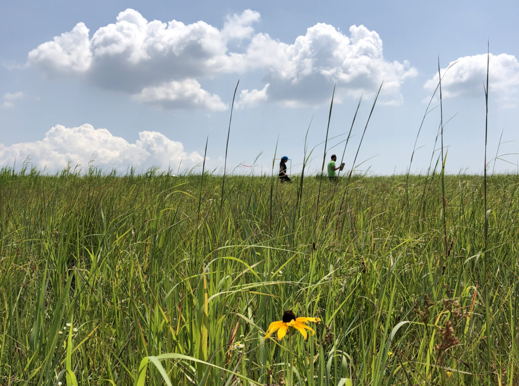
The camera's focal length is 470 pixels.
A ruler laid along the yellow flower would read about 7.0 cm.
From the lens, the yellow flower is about 59.9 cm away.
